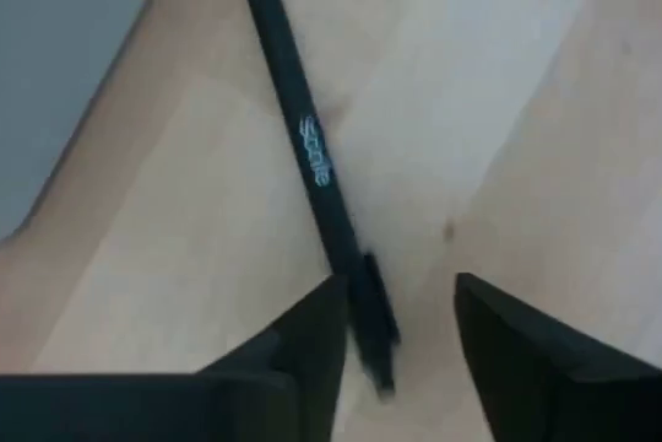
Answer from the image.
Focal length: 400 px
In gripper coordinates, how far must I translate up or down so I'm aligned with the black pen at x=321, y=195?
up by 2.4 cm
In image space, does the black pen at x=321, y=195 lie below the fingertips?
nope
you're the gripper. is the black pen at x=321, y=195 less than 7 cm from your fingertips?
yep
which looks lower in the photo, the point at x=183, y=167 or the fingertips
the fingertips
